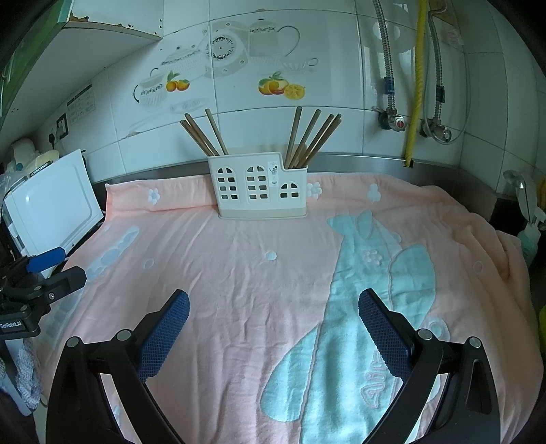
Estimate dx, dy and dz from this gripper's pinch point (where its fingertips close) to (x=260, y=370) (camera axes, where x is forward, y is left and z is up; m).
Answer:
(0.063, 0.014, -0.112)

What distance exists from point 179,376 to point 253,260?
0.212 meters

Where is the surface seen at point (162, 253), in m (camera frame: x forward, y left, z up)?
(0.367, 0.212, -0.040)

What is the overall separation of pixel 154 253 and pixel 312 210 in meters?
0.348

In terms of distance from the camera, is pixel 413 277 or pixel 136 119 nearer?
pixel 413 277

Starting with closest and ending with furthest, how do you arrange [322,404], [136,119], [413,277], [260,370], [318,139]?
[322,404] < [260,370] < [413,277] < [318,139] < [136,119]

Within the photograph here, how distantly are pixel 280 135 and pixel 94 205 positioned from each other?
58.1cm

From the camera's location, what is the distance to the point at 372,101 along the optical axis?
0.364 m

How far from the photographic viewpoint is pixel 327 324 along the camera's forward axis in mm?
231

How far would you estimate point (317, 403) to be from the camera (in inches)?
6.04

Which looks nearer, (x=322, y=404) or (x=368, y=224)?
(x=322, y=404)

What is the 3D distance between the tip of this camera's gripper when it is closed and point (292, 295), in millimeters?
157

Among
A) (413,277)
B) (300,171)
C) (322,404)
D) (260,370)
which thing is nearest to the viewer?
(322,404)

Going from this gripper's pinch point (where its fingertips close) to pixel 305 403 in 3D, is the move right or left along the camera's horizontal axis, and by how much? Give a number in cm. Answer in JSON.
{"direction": "right", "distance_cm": 3.2}

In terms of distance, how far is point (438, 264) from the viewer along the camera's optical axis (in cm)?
27.8

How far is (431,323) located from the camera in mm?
201

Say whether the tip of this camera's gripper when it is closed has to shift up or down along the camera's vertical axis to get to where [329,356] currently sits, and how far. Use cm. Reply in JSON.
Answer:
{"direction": "down", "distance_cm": 10.0}

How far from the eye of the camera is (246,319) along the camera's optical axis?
0.248 meters

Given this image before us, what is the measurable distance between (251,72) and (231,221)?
0.334m

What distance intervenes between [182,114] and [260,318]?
472mm

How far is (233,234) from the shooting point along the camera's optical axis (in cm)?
40.3

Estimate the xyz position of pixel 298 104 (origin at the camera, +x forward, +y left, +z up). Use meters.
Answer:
(0.392, -0.056, 0.277)

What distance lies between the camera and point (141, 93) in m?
0.373

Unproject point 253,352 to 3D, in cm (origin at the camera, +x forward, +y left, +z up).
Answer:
(21.0, 2.1, -13.6)

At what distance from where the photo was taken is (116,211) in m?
0.508

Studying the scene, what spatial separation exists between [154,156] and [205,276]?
0.387 metres

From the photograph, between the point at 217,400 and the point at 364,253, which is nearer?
the point at 217,400
